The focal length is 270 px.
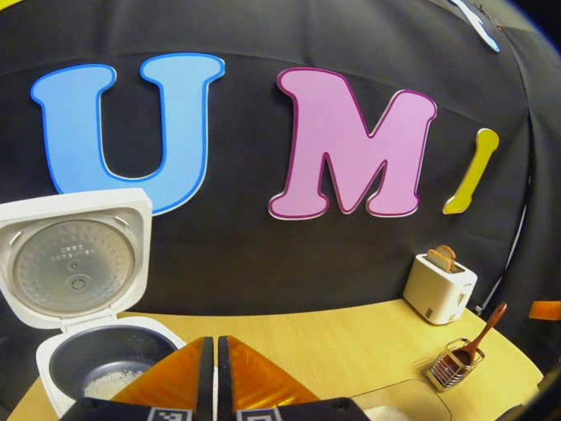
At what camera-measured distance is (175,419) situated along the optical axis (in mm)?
50

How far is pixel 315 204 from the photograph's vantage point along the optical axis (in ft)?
1.62

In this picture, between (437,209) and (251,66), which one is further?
(437,209)

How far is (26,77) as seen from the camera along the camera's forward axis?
245 millimetres

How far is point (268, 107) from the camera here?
0.40 metres

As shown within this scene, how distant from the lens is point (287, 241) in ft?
1.72

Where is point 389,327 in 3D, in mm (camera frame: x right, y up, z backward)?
(318, -347, -620)

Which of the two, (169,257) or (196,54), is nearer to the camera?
(196,54)

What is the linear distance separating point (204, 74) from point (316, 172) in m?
0.26

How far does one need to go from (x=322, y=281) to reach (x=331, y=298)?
0.09 metres

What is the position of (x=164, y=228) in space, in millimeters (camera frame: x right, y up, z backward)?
(-205, -36, -439)

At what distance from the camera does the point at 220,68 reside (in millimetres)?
352

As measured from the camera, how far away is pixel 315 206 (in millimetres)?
495

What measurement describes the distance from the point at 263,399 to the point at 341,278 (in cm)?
57.9

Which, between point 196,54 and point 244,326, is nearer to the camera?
point 196,54

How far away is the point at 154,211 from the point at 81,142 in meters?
0.19

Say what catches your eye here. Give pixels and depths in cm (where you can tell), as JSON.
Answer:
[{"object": "white rice cooker", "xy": [77, 367], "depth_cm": 25.5}, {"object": "spoon", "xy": [471, 349]}]

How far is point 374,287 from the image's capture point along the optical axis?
0.68 metres
